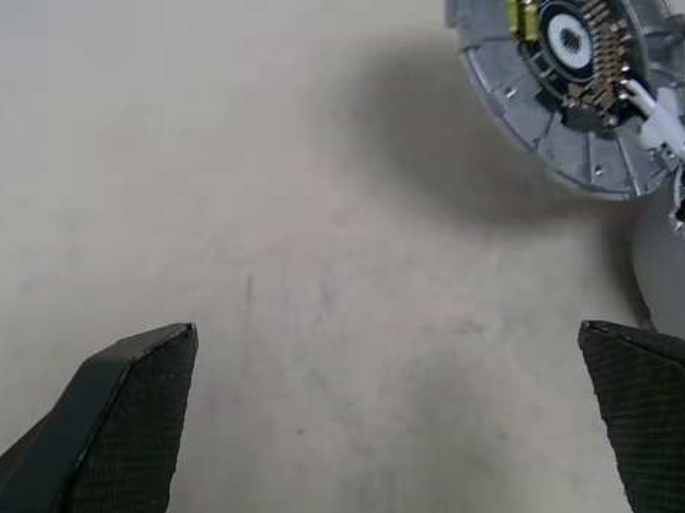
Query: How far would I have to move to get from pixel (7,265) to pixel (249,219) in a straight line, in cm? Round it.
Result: Close to 7 cm.
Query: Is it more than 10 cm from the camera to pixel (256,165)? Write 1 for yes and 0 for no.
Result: 1
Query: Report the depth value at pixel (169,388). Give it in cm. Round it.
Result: Somewhere near 9 cm.
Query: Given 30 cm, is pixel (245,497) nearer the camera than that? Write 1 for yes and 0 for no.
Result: 1
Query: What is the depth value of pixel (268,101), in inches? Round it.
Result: Maybe 8 in.
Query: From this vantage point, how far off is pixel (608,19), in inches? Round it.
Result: Roughly 7 in.
